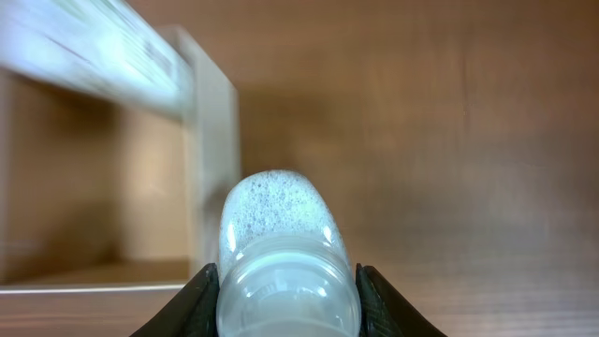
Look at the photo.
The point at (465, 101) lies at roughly 11.5 in from the camera.
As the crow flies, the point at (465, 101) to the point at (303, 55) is 6.5 in.
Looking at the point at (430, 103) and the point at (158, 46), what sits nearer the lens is the point at (158, 46).
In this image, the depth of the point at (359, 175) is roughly 11.7 in.
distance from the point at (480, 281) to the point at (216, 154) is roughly 10.6 in
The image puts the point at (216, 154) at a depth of 10.6 in.
